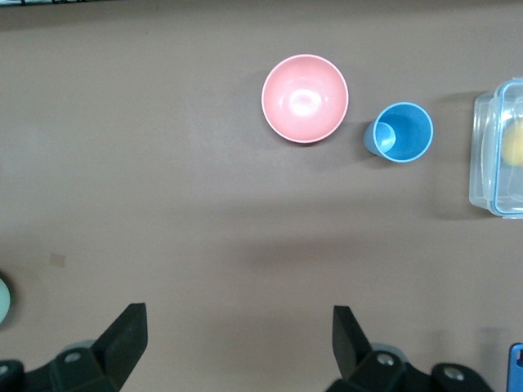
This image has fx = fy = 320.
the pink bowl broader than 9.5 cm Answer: Yes.
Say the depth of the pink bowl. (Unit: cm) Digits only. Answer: 53.3
